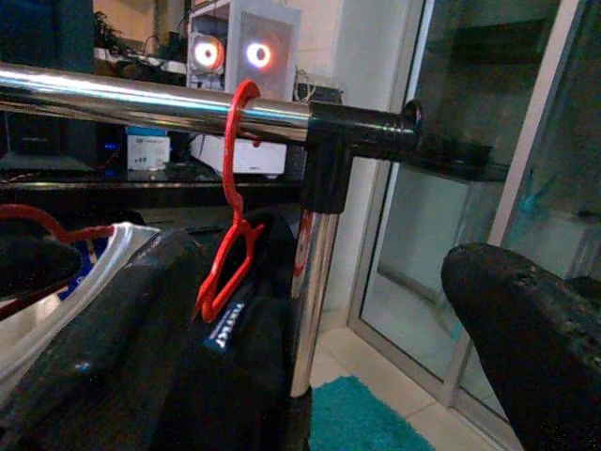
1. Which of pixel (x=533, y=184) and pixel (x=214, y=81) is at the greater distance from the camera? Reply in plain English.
Comparing pixel (x=533, y=184) with pixel (x=214, y=81), the object at greater depth is pixel (x=214, y=81).
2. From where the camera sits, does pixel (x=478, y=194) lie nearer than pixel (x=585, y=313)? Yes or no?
No.
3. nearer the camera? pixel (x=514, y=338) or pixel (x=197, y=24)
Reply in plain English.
Between pixel (x=514, y=338) and pixel (x=197, y=24), the one more in the foreground is pixel (x=514, y=338).
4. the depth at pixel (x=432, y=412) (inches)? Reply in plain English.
In this image, the depth of pixel (x=432, y=412) is roughly 46.0 inches.
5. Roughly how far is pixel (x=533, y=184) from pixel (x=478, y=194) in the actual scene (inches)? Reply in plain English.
distance from pixel (x=533, y=184) to pixel (x=478, y=194) is roughly 6.3 inches
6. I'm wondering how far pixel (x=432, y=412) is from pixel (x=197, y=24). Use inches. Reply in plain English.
A string stretched from pixel (x=197, y=24) to pixel (x=432, y=412) would measure 54.0 inches.
